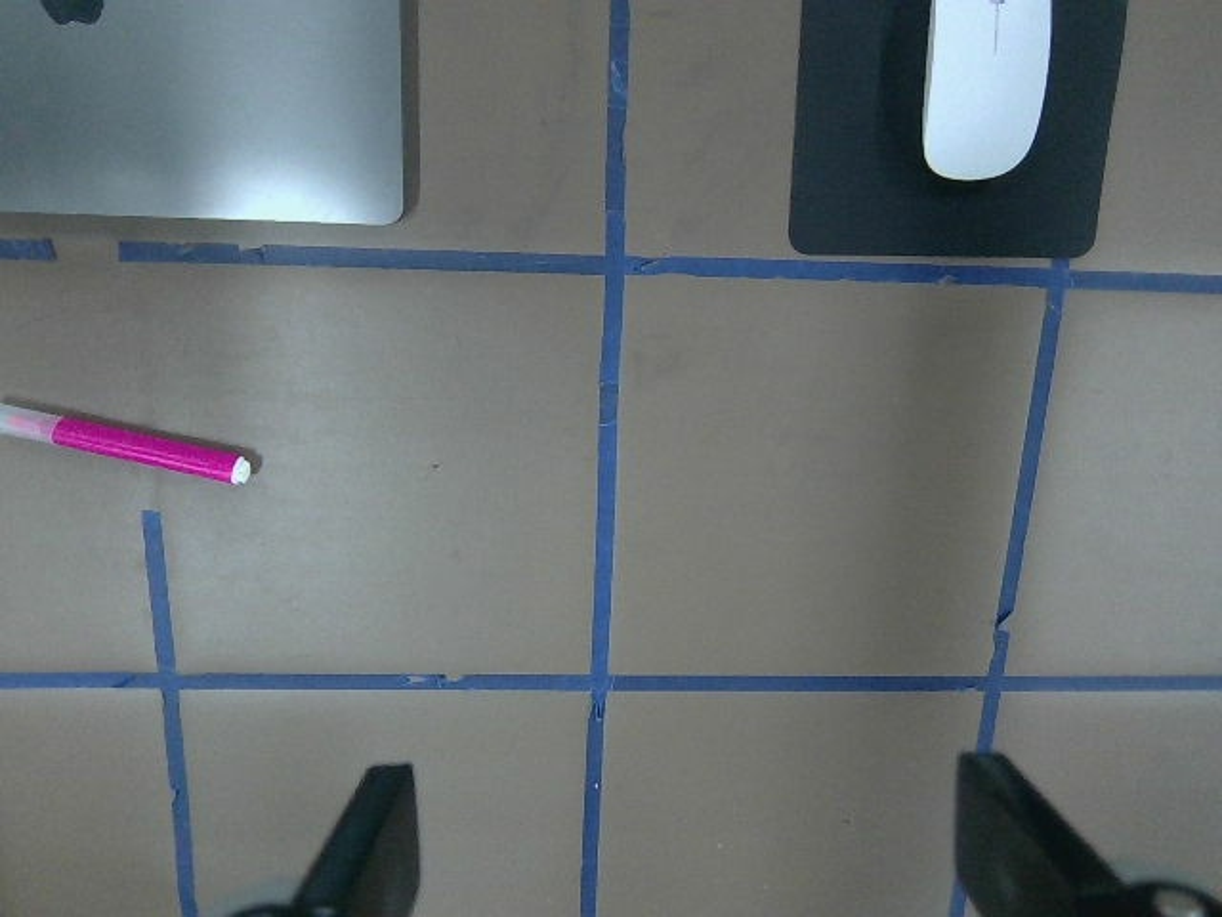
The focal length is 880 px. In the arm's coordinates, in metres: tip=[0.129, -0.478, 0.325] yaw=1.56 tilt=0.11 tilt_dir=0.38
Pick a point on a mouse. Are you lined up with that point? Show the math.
Mouse: pixel (990, 46)
Spot straight below the gripper: (613, 449)
Offset right in the image ≈ 0.183 m
Offset up in the image ≈ 0.198 m
Image right, in the arm's axes = (cos(yaw), sin(yaw)) = (cos(1.56), sin(1.56)) = (0.011, 1.000)
Image up, in the arm's axes = (-sin(yaw), cos(yaw)) = (-1.000, 0.011)
Move = offset right × image right + offset up × image up = 0.183 × (0.011, 1.000) + 0.198 × (-1.000, 0.011) = (-0.196, 0.185) m
New position = tip + move = (0.129, -0.478) + (-0.196, 0.185) = (-0.067, -0.293) m
Distance to move = √((-0.196)² + 0.185²) = 0.270 m
Lined up (within 0.02 m)? 0.270 ≥ 0.02, so no
